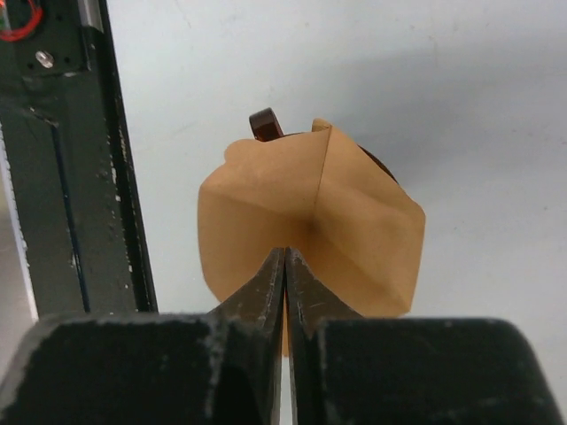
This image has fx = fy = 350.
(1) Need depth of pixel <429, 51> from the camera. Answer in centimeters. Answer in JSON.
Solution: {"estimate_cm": 32}
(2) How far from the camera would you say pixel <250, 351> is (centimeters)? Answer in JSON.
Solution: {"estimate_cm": 4}
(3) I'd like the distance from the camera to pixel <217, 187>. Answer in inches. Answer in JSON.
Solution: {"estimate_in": 7}
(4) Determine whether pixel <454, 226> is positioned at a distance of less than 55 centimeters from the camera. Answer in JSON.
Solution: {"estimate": true}
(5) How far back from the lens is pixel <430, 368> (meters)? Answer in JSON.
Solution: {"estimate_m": 0.03}
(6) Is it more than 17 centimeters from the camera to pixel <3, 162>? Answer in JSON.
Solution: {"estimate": true}
